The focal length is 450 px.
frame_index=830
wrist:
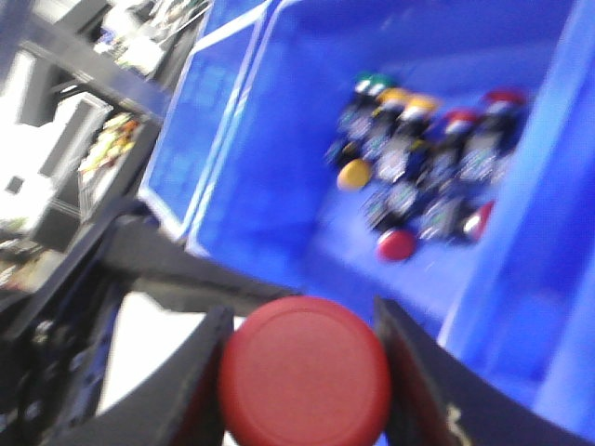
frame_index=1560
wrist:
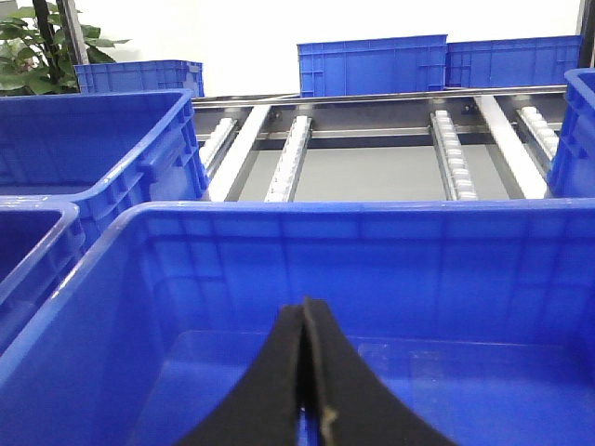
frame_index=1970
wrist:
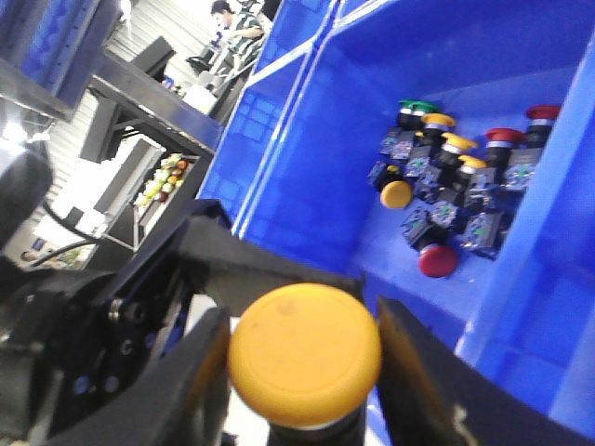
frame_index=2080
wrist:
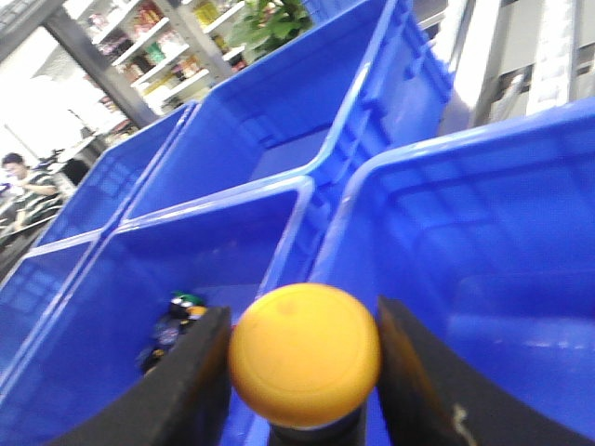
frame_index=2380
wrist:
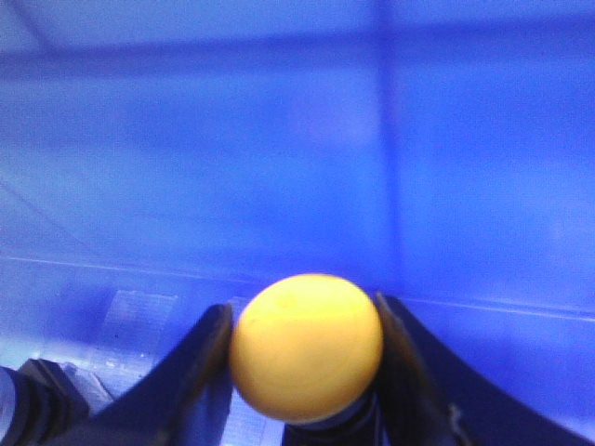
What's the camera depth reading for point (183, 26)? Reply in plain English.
Approximately 8.1cm.

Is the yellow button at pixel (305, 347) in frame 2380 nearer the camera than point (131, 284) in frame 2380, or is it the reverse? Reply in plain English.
Pretty sure it's the yellow button at pixel (305, 347) in frame 2380.

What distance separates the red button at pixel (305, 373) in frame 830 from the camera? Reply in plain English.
It's 8.8cm away.

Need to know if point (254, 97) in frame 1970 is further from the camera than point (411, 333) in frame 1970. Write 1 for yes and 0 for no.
1

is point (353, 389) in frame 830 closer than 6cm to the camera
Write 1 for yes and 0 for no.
0

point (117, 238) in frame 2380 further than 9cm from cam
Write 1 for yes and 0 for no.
1

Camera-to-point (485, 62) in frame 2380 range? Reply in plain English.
Somewhere near 7.6cm.

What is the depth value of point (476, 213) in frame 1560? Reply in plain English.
36.0cm or so.

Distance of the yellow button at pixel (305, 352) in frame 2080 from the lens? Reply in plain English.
9.7cm from the camera.

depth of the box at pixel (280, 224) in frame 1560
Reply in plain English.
I'd estimate 39.0cm.

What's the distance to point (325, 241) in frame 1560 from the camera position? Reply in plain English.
39.3cm.

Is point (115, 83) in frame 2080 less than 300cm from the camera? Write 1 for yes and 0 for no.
1

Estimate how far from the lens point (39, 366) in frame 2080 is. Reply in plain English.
It's about 60.1cm away.

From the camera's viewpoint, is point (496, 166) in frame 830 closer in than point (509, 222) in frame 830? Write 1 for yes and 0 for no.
0

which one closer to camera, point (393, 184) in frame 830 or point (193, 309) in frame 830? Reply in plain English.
Point (193, 309) in frame 830 is in front.

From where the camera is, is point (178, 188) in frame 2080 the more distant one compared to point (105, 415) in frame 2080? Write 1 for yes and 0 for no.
1

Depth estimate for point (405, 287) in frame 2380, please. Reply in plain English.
It's about 17.0cm away.

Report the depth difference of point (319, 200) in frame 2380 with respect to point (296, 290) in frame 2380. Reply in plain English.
Roughly 2.2cm.

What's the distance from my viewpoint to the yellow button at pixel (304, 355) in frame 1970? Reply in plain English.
Approximately 9.2cm.

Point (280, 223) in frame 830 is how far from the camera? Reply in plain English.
Point (280, 223) in frame 830 sits about 61.1cm away.

